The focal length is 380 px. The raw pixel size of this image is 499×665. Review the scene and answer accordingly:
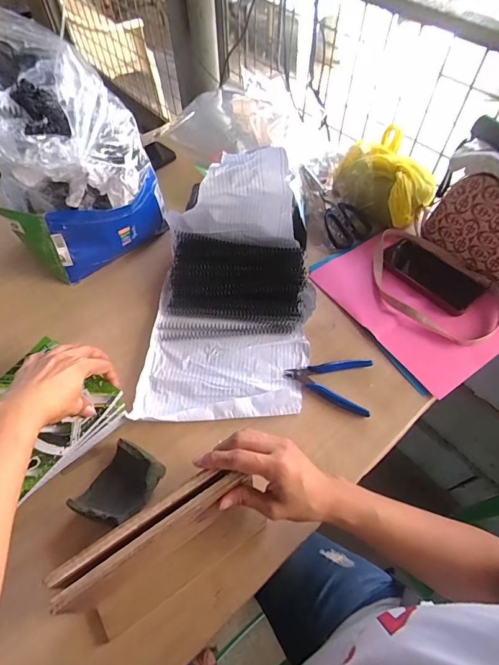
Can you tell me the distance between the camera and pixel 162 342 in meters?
0.597

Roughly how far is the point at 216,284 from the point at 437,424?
85.9 centimetres

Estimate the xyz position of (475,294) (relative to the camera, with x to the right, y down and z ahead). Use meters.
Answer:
(0.415, -0.069, 0.694)

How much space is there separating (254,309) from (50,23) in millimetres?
1836

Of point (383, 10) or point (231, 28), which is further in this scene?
point (231, 28)

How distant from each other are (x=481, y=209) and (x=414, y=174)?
0.467 feet

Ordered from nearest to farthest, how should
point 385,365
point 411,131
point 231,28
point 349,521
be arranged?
point 349,521 → point 385,365 → point 411,131 → point 231,28

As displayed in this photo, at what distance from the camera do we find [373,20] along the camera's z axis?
67.5cm

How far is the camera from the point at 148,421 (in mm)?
510

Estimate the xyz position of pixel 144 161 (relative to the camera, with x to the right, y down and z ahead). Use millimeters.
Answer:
(-162, -264, 584)

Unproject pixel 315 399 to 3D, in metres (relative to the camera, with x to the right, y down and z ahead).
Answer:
(0.095, 0.096, 0.544)

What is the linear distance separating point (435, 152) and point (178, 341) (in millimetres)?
592

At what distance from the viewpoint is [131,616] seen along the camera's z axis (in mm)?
406

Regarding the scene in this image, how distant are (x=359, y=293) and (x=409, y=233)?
19.9cm

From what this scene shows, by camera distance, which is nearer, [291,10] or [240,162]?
[240,162]

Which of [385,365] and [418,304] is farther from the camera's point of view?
[418,304]

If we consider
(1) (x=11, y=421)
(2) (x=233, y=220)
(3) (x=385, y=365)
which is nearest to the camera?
(1) (x=11, y=421)

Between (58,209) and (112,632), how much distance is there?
54.8 centimetres

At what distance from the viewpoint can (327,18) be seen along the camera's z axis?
2.441 ft

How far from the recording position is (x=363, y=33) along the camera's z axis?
2.298ft

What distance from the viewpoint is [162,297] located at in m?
0.639

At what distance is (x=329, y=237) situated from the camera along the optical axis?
72.1cm

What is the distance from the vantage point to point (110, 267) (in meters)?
0.701
